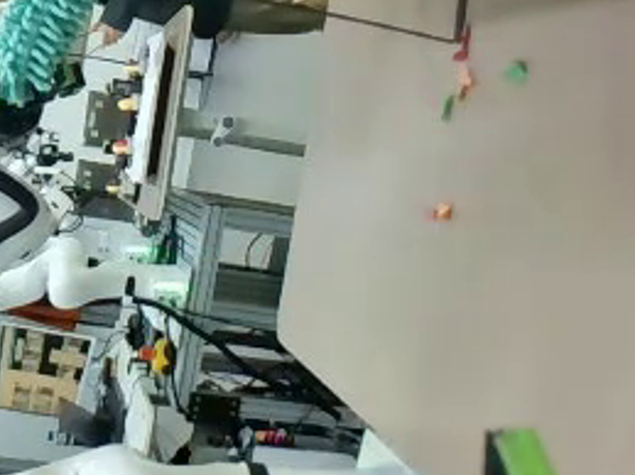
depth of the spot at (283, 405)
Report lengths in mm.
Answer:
2549 mm from the camera.
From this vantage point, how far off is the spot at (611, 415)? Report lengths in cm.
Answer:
Close to 52.7 cm.
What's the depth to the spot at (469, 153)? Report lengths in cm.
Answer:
Maybe 75.2 cm.
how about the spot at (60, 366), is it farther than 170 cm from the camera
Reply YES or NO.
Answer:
YES
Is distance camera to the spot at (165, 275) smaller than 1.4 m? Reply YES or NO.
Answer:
NO
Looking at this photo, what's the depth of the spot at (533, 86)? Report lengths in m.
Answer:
Depth: 0.668 m.
